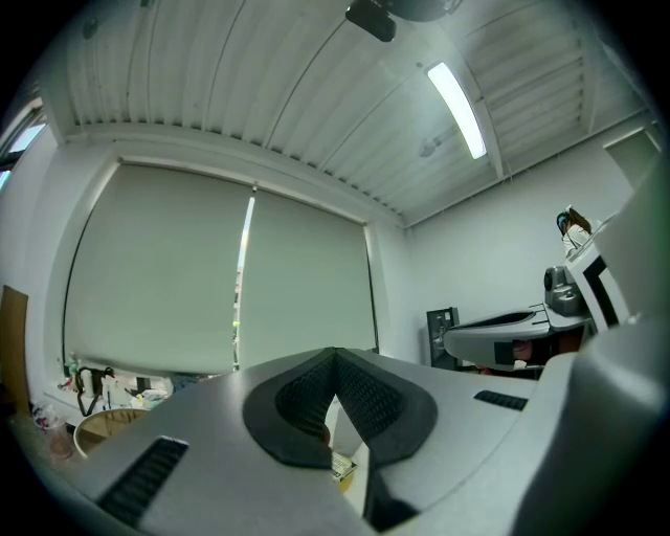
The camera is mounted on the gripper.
Work out which of the surface at x=211, y=252 and the surface at x=401, y=163 is closer to the camera.
The surface at x=211, y=252
For this image, is the surface at x=218, y=302 less than 270 cm away from the camera? Write 1 for yes and 0 for no.
1
Which is farther from the spot the photo was taken from, the surface at x=294, y=186 or the surface at x=329, y=230?
The surface at x=329, y=230
Estimate how far from the lens the surface at x=302, y=255 is. I need it in centimeters.
176 cm
Say whether the surface at x=372, y=130 is located less than 300 cm from the camera that shot this. Write 1 for yes and 0 for no.
1
